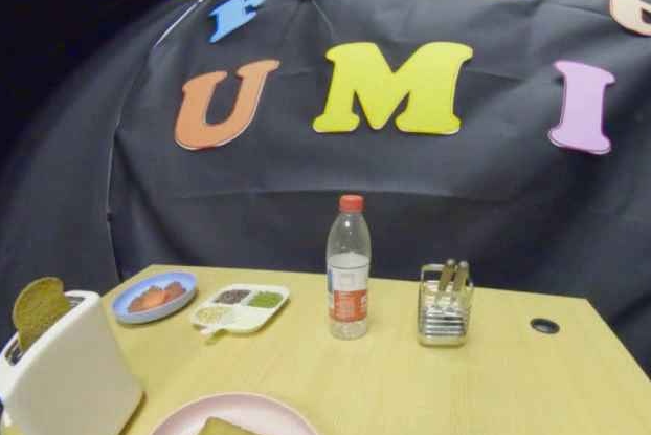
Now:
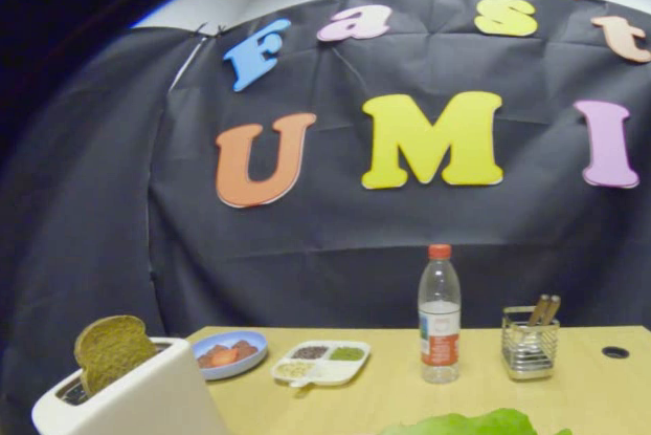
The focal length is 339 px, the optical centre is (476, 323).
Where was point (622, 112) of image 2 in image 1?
[607, 78]
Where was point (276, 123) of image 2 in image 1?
[241, 69]
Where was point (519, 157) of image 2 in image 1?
[482, 110]
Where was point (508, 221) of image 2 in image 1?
[458, 173]
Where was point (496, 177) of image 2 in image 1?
[452, 128]
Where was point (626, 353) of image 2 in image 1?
[556, 328]
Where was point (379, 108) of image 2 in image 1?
[342, 55]
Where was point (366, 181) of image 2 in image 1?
[317, 125]
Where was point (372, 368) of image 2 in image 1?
[285, 317]
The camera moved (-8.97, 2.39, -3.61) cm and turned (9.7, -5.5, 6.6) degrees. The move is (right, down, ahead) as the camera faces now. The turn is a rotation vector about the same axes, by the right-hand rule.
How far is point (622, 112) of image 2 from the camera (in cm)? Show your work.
Match in image 1: (607, 78)
Lens distortion: too large to triangulate
Estimated depth ≈ 70.3 cm
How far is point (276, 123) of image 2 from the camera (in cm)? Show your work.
Match in image 1: (241, 69)
Lens distortion: too large to triangulate
Estimated depth ≈ 63.9 cm
